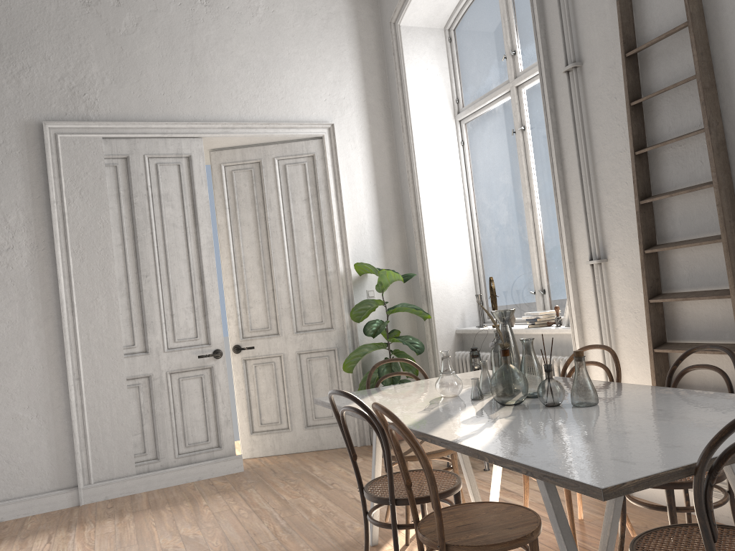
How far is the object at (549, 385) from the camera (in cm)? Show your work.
Edge pixels: (543, 342), (565, 395)
Real span ≈ 22.8 cm
Span in pixels = √((565 − 543)² + (395 − 342)²) = 57 px
Focal length ≈ 640 px
Depth = focal length × real span ÷ span in pixels = 640 × 22.8 ÷ 57 = 256.0 cm
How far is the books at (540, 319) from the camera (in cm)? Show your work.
Edge pixels: (525, 319), (555, 318)
Real span ≈ 22.4 cm
Span in pixels = √((555 − 525)² + (319 − 318)²) = 30 px
Depth = focal length × real span ÷ span in pixels = 640 × 22.4 ÷ 30 = 477.9 cm
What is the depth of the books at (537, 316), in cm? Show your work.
Edge pixels: (522, 317), (556, 315)
Real span ≈ 25.3 cm
Span in pixels = √((556 − 522)² + (317 − 315)²) = 34 px
Depth = focal length × real span ÷ span in pixels = 640 × 25.3 ÷ 34 = 476.2 cm
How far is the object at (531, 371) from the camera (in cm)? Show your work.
Edge pixels: (522, 338), (537, 397)
Real span ≈ 26.4 cm
Span in pixels = √((537 − 522)² + (397 − 338)²) = 61 px
Depth = focal length × real span ÷ span in pixels = 640 × 26.4 ÷ 61 = 277.0 cm
